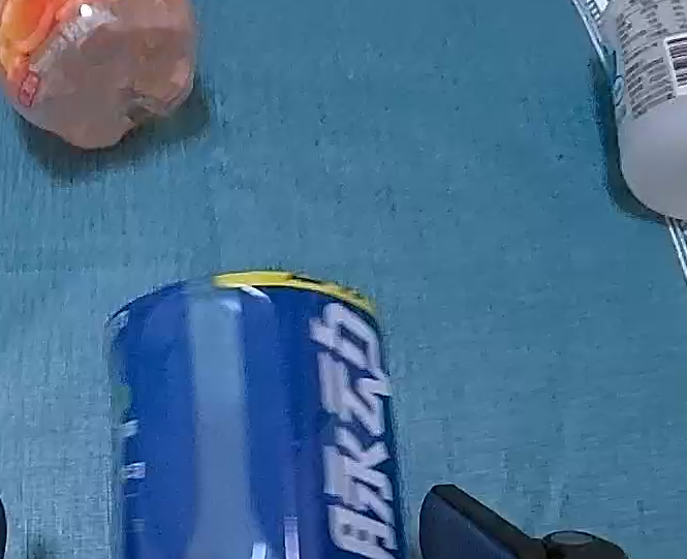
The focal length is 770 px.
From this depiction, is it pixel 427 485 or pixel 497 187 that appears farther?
pixel 497 187

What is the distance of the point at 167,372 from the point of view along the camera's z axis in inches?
5.61

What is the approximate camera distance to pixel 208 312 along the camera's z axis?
0.145 metres

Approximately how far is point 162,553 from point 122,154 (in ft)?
0.457

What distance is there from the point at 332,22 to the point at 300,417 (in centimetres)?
18.1

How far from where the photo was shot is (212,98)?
0.811 feet

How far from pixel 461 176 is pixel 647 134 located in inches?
2.55

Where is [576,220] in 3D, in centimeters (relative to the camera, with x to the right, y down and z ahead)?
(8.1, -2.1, 25.7)

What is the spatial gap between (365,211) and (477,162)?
0.048 meters

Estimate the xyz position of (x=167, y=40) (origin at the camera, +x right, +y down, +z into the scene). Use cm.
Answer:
(-4.7, -6.7, 20.3)

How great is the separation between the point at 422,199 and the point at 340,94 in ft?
0.156

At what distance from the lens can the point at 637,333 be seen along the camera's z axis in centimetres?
24.2

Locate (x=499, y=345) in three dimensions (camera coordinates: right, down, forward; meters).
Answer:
(0.047, 0.019, 0.228)

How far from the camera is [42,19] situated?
7.19 inches

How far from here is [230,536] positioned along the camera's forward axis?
0.128m

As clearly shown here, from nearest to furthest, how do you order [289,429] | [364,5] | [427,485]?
[289,429] → [427,485] → [364,5]

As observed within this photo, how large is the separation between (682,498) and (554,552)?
0.136 metres

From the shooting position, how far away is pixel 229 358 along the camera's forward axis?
142 mm

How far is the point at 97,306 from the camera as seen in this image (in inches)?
8.10

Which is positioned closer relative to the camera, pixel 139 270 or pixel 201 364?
pixel 201 364

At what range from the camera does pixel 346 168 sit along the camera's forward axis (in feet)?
0.803

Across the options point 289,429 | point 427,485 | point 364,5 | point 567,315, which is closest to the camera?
point 289,429

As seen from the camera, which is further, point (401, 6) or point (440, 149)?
point (401, 6)
